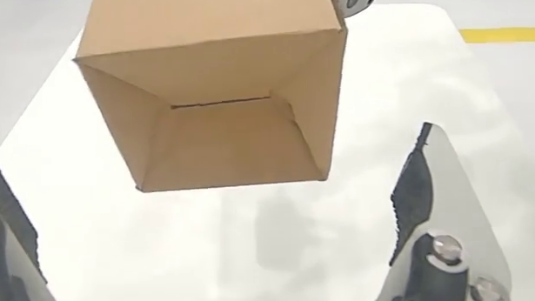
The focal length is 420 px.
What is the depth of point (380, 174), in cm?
41.8
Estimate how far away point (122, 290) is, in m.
0.35
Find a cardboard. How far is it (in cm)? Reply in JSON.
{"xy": [210, 52], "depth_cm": 12.7}
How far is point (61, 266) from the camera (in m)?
0.37
